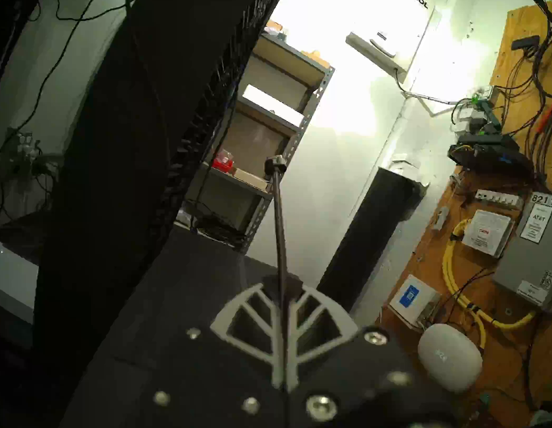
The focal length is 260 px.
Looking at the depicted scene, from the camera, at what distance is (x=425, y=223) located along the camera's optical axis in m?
1.410

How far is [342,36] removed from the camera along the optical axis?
1.542m

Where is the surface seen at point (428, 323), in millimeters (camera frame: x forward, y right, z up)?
(1081, 698, -505)

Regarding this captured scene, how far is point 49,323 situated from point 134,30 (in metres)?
0.456

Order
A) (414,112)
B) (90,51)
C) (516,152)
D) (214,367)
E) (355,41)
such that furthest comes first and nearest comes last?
(414,112)
(355,41)
(90,51)
(516,152)
(214,367)

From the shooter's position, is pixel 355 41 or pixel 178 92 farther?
pixel 355 41

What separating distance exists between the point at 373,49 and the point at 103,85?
5.756 feet

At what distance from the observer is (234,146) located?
1.578 m

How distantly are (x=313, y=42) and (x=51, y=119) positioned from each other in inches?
60.61

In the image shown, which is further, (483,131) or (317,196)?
(317,196)

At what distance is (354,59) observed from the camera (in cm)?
159.0

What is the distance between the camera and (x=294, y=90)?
1558mm

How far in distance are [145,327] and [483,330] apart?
116.7 centimetres

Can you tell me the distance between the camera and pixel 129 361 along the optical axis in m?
0.212

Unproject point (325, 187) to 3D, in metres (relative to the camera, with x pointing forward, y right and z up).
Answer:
(1.749, 0.342, 0.184)

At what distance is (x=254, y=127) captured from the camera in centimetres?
157.4

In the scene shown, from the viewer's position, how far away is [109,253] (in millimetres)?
342

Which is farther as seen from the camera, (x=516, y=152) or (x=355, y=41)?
(x=355, y=41)

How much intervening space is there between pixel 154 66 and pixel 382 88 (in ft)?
5.789

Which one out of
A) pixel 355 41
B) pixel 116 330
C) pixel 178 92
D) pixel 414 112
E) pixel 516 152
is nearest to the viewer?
pixel 116 330

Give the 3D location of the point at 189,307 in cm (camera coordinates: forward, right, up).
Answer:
(33.5, -11.7, -12.5)

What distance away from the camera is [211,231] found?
1.424 meters

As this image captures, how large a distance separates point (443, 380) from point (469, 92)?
64.80 inches
